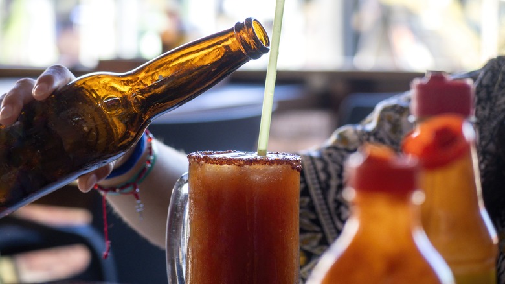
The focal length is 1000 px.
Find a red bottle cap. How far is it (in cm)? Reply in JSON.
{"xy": [439, 140], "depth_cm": 49.6}
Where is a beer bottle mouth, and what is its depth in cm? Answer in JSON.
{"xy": [253, 37], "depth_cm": 61.4}
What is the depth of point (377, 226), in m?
0.454
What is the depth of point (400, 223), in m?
0.453
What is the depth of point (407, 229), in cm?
45.4
